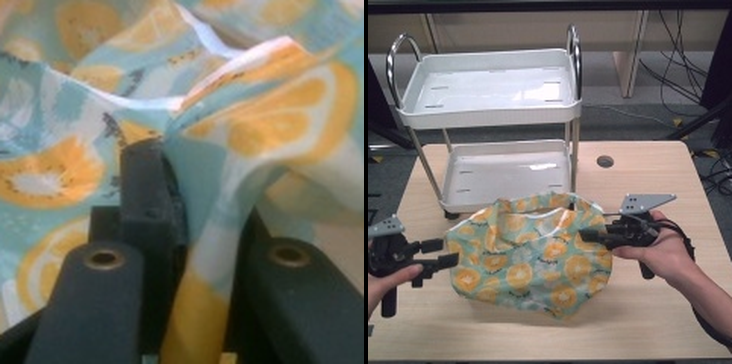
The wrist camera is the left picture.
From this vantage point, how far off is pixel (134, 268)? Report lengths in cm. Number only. 6.8
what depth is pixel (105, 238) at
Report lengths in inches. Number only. 3.2
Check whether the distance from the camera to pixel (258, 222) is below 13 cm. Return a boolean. true
